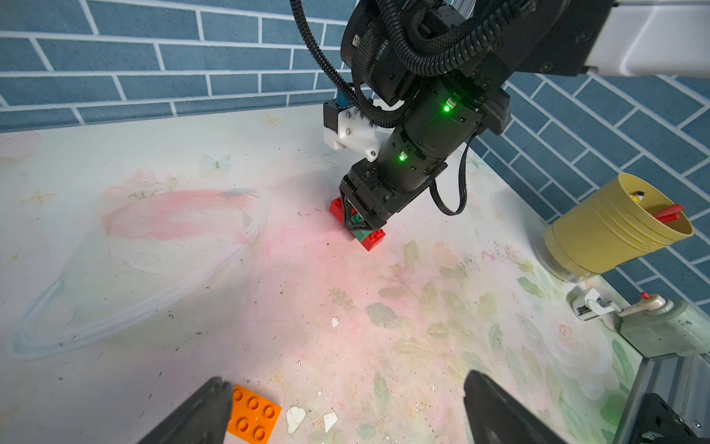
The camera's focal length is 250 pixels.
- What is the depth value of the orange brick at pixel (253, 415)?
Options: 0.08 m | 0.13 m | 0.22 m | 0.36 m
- 0.22 m
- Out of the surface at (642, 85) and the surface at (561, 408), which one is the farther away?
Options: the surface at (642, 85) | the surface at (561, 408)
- the surface at (642, 85)
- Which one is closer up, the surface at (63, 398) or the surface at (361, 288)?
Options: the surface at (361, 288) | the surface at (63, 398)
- the surface at (63, 398)
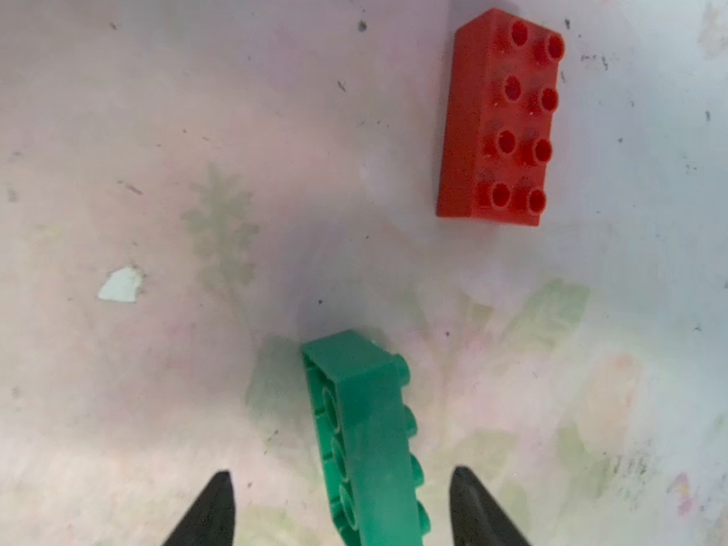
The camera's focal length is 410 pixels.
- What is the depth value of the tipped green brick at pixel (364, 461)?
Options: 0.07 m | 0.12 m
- 0.12 m
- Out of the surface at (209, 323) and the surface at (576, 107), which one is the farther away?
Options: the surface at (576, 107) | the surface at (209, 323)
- the surface at (576, 107)
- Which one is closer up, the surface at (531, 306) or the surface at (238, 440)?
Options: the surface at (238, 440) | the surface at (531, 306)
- the surface at (238, 440)
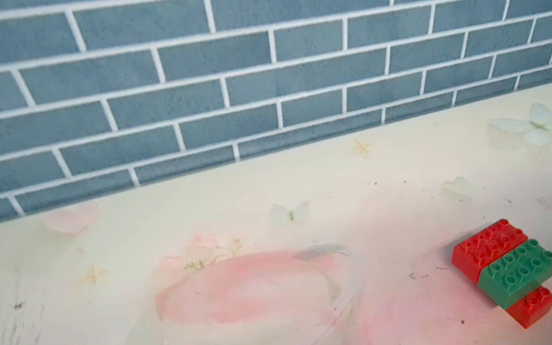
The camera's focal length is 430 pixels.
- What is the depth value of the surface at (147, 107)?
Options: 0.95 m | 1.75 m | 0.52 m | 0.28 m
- 0.52 m
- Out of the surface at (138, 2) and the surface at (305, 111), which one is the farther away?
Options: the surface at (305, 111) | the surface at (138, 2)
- the surface at (305, 111)
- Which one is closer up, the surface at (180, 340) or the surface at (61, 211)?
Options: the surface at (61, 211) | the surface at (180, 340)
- the surface at (180, 340)
